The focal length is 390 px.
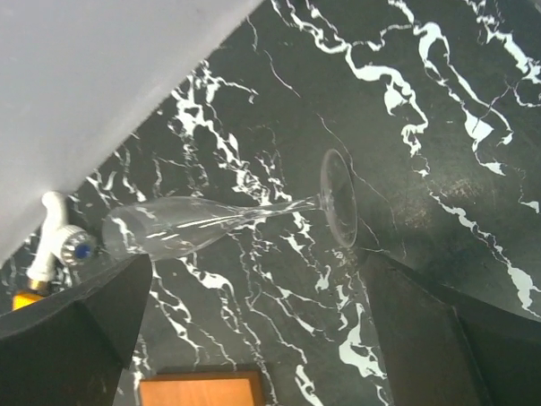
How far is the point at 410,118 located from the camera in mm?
290

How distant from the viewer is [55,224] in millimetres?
410

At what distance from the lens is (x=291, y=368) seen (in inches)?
12.72

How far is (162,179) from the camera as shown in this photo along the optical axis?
38.0 cm

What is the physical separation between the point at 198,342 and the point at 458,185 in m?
0.260

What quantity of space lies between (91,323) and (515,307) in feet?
0.886

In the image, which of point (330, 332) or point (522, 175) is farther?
point (330, 332)

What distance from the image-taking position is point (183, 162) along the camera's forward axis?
1.216ft

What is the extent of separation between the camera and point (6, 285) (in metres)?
0.475

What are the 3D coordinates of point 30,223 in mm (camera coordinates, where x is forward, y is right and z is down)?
(447, -283, 24)

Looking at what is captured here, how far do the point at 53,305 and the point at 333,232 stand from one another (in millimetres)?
243

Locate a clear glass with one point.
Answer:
(186,228)

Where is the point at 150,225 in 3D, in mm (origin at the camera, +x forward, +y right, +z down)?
(385, -120, 22)

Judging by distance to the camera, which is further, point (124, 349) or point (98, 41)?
point (98, 41)

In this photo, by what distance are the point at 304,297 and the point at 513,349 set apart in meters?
0.264

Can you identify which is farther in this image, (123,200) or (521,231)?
(123,200)

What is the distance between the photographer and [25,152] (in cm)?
35.7

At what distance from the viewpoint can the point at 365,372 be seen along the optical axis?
11.78 inches
